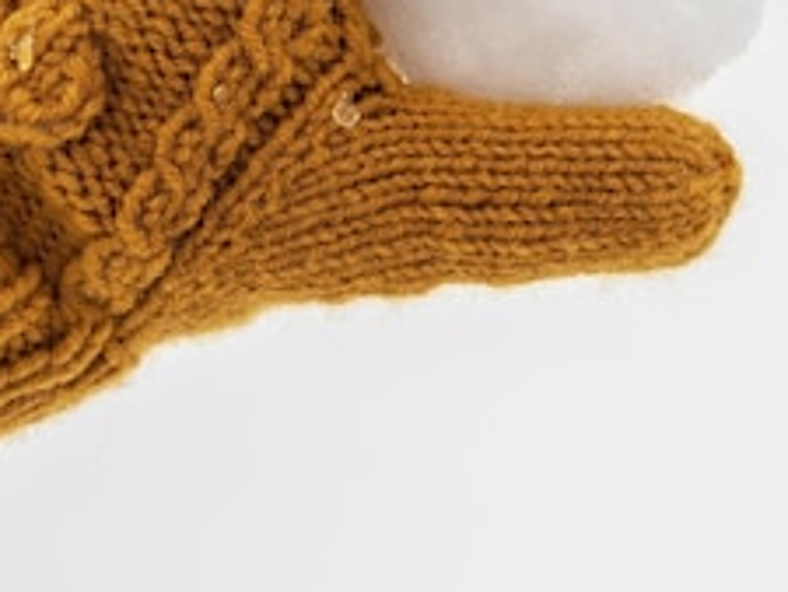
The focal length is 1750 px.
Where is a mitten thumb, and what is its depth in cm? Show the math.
Pixel: (453, 201)
Edge pixels: (187, 243), (733, 159)
Size in pixels = √((733 - 187)² + (243 - 159)²) = 552 px
Physical size ≈ 10.1 cm
Depth = focal length · physical size / size in pixels = 1750 · 10.1 / 552 = 32.0 cm
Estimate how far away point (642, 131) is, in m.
0.33
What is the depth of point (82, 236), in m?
0.30
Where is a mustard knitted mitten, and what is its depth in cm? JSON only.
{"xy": [155, 75], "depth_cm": 30.3}
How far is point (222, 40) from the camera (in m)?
0.31
